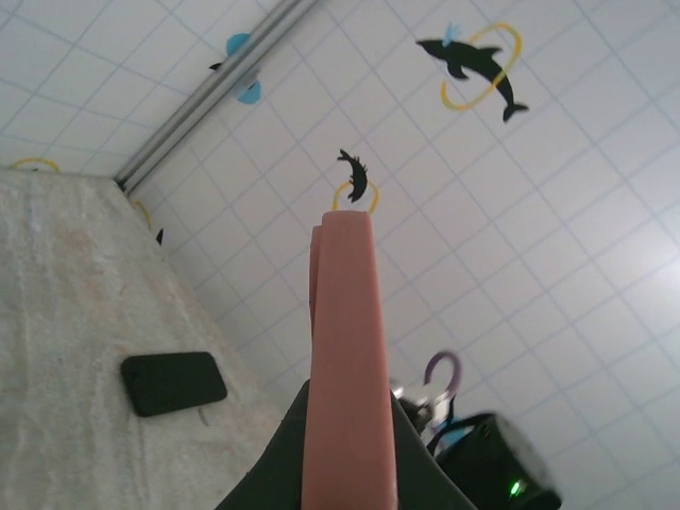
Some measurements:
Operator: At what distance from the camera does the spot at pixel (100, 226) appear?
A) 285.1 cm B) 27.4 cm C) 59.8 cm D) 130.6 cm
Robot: C) 59.8 cm
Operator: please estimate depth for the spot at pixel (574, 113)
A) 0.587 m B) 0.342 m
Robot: A) 0.587 m
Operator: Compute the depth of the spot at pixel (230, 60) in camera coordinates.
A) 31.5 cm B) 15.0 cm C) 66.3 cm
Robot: C) 66.3 cm
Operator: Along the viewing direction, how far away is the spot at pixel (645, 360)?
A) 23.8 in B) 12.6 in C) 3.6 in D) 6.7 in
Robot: A) 23.8 in
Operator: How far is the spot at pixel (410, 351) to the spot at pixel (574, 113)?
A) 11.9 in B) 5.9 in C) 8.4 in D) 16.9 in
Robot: D) 16.9 in
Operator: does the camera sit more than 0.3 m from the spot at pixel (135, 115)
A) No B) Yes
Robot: B) Yes
